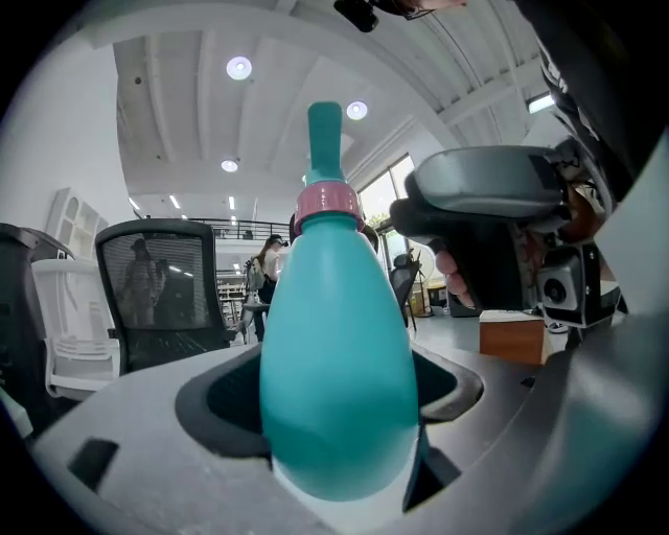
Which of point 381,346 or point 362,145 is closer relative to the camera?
point 381,346

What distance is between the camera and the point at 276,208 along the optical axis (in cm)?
590.2

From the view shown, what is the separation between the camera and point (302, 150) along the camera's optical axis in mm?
4668

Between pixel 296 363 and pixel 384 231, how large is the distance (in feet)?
18.049

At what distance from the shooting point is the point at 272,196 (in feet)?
18.552

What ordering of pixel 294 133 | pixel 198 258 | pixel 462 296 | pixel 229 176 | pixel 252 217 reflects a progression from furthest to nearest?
pixel 252 217
pixel 229 176
pixel 294 133
pixel 198 258
pixel 462 296

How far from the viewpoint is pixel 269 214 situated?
589.4 cm

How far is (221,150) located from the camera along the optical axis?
150.00 inches

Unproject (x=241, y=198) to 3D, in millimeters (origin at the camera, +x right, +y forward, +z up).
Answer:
(-3505, 5147, 2611)

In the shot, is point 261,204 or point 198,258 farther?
point 261,204

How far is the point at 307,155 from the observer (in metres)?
4.850

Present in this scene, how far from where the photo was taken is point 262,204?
560.5 centimetres

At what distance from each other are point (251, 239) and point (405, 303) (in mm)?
5553

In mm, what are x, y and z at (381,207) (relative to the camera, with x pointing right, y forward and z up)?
(1567, 5109, 2062)

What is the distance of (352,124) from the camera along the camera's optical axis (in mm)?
3650

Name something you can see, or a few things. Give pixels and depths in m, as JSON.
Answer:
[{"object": "spray bottle", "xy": [335, 355], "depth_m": 0.060}]

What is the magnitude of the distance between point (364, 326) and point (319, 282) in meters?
0.029

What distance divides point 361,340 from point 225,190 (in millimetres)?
6814
